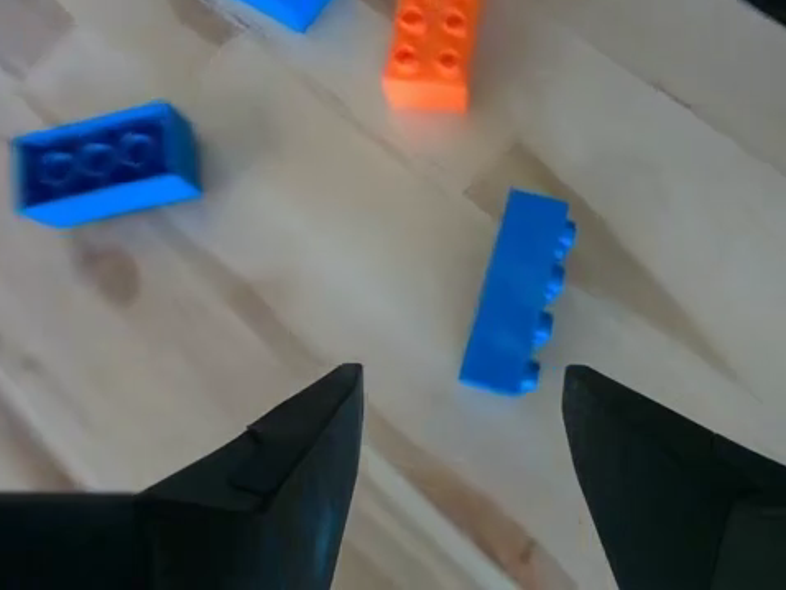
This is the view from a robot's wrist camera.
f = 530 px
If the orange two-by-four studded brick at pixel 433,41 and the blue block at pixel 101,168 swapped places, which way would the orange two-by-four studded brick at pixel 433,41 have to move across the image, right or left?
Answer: left
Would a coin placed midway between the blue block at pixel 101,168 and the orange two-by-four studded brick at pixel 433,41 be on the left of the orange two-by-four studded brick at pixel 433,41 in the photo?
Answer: yes
